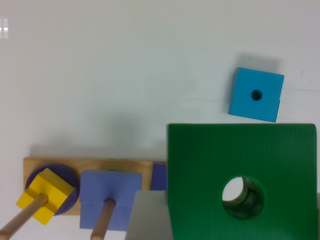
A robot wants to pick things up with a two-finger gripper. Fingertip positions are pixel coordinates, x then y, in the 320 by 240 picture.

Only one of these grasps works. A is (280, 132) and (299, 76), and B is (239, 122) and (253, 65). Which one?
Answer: B

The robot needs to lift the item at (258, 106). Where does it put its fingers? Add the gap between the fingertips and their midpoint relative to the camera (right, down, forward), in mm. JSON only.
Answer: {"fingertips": [[224, 90], [282, 100]], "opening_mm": 90, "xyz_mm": [142, -37, 470]}

